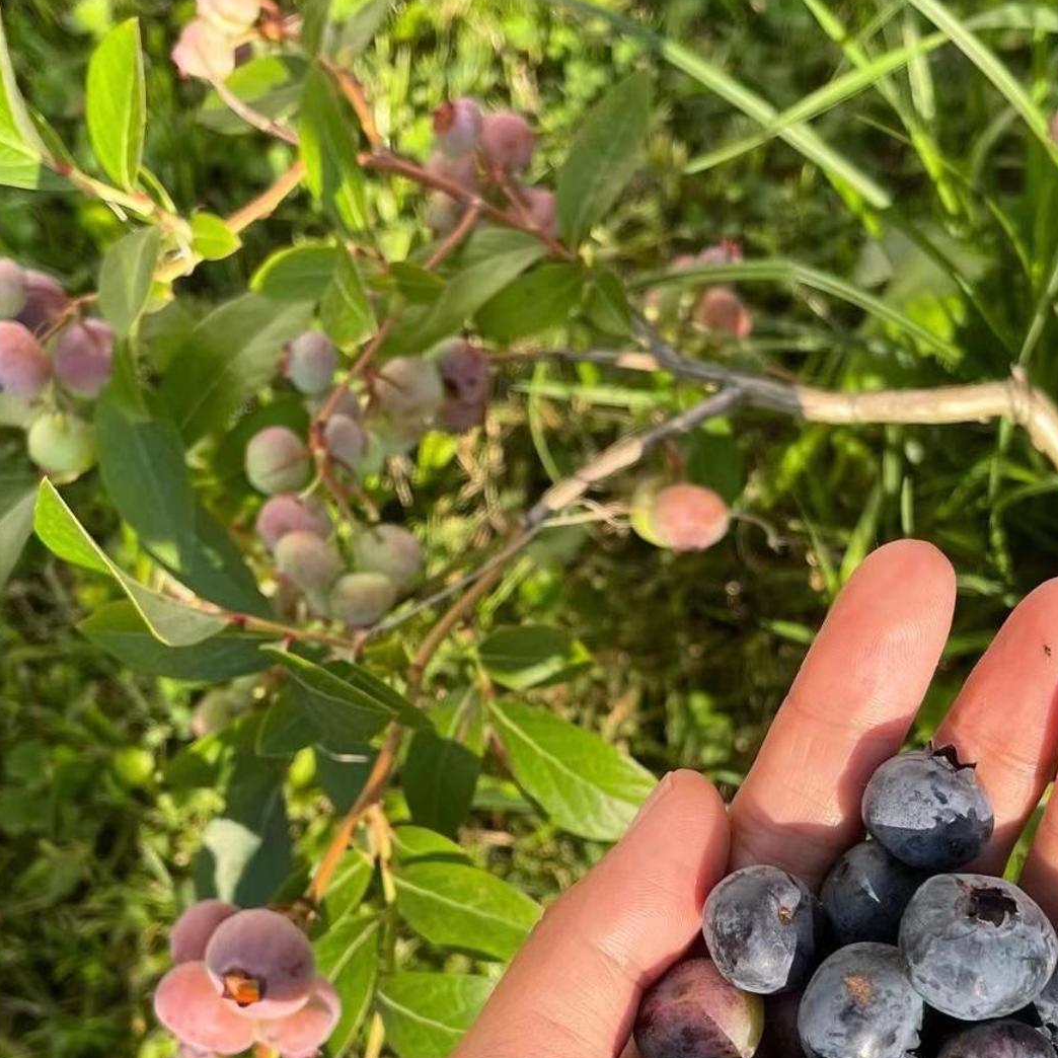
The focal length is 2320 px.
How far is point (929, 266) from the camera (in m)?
0.358
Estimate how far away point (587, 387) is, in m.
0.395
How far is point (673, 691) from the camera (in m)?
0.394
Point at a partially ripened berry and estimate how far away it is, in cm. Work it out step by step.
Pixel: (697, 1018)
Edge pixels: (637, 1015), (763, 1021)
Size in pixels = √((763 − 637)² + (1021 − 1015)²) = 126 px
Real size ≈ 1.5 cm
Depth = focal length × real size / size in pixels = 2320 × 1.5 / 126 = 27.6 cm
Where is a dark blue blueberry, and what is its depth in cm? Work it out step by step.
Pixel: (977, 946)
Edge pixels: (906, 913), (1046, 979)
Size in pixels = √((1046 − 906)² + (979 − 913)²) = 155 px
Real size ≈ 1.8 cm
Depth = focal length × real size / size in pixels = 2320 × 1.8 / 155 = 26.9 cm
